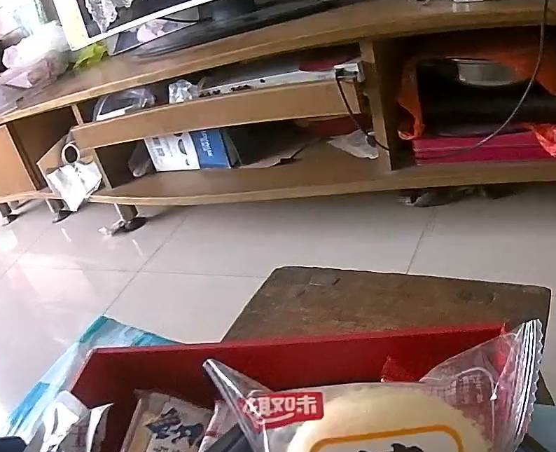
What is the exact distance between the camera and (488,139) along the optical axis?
772 mm

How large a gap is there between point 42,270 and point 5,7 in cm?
94.1

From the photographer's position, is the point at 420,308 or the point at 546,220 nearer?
the point at 420,308

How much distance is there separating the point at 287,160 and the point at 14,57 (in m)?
0.97

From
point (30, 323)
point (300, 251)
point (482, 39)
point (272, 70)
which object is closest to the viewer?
point (482, 39)

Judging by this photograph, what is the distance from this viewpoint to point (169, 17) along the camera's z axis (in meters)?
1.26

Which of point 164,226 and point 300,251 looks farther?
point 164,226

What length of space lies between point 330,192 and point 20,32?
128.2 cm

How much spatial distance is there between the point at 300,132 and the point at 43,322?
0.70 m

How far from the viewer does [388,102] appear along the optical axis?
2.660ft

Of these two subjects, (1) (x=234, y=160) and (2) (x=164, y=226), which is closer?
(1) (x=234, y=160)

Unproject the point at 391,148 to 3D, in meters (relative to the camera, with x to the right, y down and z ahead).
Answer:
(0.182, -0.131, 0.845)

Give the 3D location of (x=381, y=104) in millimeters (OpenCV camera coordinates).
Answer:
(156, -194, 802)

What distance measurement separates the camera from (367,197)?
41.57 inches

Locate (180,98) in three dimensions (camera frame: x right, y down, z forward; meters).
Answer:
(-0.187, -0.240, 0.951)

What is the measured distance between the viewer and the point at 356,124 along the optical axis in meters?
1.03

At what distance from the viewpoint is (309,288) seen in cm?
48.4

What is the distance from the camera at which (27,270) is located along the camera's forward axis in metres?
1.35

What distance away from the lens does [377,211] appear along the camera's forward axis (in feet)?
3.29

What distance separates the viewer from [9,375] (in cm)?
96.9

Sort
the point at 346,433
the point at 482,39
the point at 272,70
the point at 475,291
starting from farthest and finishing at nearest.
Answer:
1. the point at 272,70
2. the point at 482,39
3. the point at 475,291
4. the point at 346,433

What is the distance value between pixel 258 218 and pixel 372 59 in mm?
465

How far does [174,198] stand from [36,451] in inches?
35.35
